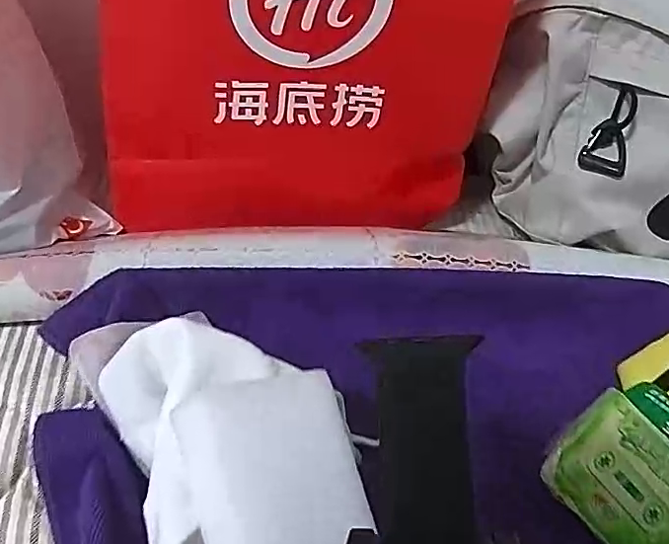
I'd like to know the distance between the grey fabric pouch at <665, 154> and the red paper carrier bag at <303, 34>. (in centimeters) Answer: Approximately 24.6 cm.
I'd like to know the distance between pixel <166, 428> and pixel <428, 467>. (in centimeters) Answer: Approximately 10.5 cm.
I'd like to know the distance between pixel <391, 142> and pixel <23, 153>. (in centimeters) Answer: Approximately 21.7 cm.
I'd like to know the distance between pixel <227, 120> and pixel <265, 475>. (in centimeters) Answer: Approximately 22.5 cm.
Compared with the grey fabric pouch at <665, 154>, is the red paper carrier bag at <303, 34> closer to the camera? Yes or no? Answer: Yes.
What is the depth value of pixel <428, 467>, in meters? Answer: Approximately 0.129 m.
